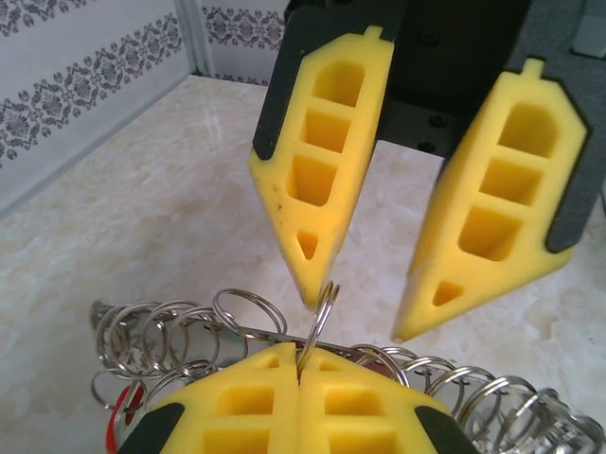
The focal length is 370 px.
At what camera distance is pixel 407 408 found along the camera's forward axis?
0.064m

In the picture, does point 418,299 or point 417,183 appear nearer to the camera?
point 418,299

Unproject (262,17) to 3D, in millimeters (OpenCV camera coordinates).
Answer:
(-64, -403, 700)

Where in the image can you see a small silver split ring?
(320, 317)

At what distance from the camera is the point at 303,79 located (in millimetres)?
87

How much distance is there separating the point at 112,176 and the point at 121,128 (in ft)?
0.489

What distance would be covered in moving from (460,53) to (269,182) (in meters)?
0.065

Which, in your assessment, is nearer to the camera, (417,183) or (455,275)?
(455,275)

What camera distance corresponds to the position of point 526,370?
31.8 centimetres

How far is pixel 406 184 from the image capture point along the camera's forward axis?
1.618 feet

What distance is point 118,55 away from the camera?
62.9 cm

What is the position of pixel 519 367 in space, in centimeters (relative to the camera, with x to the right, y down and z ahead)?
(19.3, 11.9, 32.0)

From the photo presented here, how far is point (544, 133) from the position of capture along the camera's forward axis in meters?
0.079

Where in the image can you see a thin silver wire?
(251, 333)

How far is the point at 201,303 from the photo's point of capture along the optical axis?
37.9cm

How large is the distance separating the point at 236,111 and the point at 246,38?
20.2 centimetres

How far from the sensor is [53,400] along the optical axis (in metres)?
0.318

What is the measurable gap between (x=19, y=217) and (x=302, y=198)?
1.733 feet

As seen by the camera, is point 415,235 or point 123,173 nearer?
point 415,235
